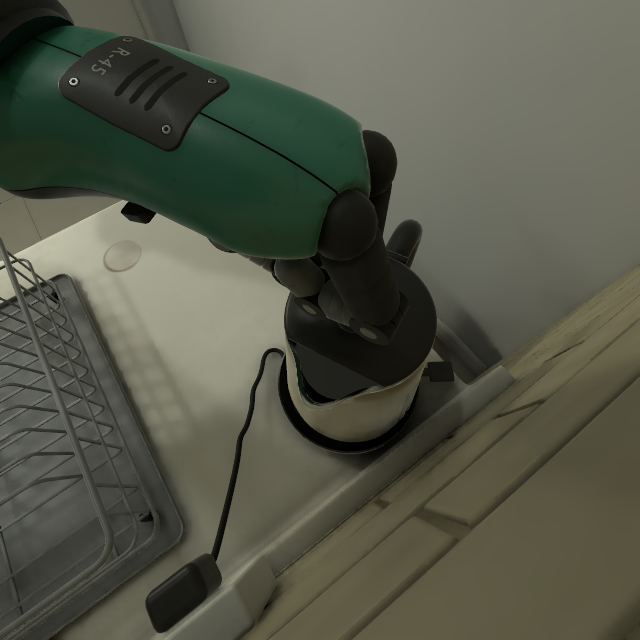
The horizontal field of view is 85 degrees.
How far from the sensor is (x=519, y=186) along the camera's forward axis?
75.9cm

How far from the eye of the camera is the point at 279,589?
0.24 metres

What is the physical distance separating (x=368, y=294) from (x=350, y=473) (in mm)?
345

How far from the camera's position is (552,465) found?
10.5 centimetres

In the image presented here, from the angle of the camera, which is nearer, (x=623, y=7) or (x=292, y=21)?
(x=623, y=7)

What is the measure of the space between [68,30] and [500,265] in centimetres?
100.4

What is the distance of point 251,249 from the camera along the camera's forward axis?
0.11 m

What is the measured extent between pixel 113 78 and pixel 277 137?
0.05 meters

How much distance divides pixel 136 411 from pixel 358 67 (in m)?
1.04

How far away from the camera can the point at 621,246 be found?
0.65 metres

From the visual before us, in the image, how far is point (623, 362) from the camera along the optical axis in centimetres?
14.9

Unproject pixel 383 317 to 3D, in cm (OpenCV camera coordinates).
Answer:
(2.7, -0.1, 15.0)

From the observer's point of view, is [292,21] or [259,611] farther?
[292,21]

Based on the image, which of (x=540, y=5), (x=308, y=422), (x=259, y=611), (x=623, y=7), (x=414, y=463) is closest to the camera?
(x=259, y=611)

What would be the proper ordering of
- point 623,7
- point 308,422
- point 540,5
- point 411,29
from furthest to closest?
point 411,29, point 540,5, point 623,7, point 308,422

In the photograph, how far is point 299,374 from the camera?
10.06 inches

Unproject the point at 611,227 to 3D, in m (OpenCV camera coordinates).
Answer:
(0.544, -0.173, 0.647)

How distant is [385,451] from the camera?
42.2 centimetres

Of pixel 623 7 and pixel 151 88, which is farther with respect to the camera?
pixel 623 7

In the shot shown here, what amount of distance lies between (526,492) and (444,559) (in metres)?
0.03

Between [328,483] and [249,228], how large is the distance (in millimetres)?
384

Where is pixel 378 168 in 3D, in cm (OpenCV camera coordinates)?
(2.0, -5.3, 12.1)

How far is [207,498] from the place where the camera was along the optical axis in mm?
416
